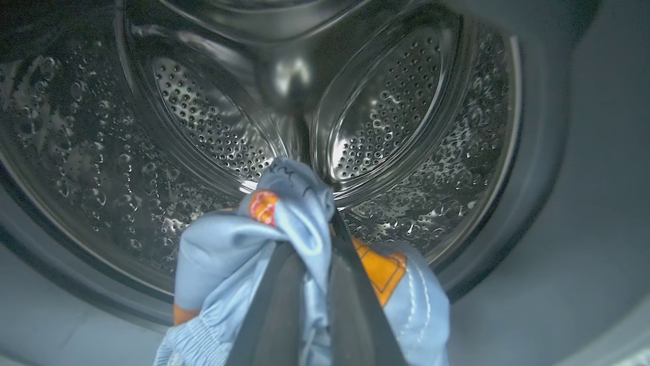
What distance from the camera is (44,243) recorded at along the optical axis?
16.5 centimetres

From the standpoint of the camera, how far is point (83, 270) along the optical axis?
178mm

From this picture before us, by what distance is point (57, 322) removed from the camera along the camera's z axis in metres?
0.153

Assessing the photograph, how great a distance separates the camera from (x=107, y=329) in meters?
0.173

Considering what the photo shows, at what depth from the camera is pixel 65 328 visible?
155mm

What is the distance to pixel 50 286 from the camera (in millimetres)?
159

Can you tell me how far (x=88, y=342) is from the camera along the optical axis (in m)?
0.160

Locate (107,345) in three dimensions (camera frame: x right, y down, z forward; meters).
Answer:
(-0.151, 0.119, 0.167)

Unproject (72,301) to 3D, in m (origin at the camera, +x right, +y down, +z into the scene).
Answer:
(-0.175, 0.087, 0.166)

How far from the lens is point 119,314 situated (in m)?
0.183

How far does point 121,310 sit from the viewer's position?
0.185 m
